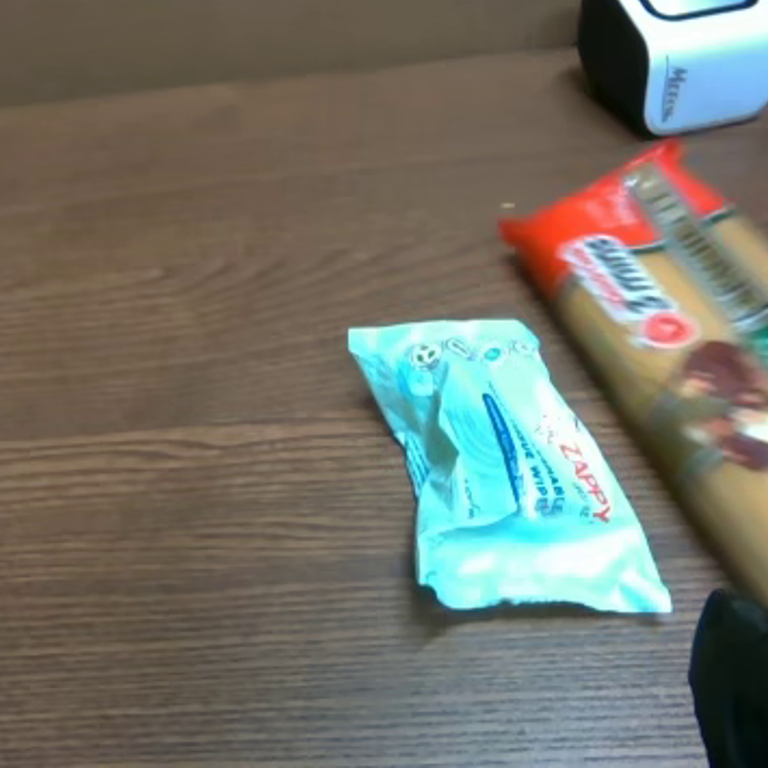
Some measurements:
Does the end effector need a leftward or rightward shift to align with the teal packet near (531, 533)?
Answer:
Right.
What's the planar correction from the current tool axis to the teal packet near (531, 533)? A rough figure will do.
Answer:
7 cm to the right, 8 cm down.
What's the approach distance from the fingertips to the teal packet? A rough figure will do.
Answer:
12 cm.
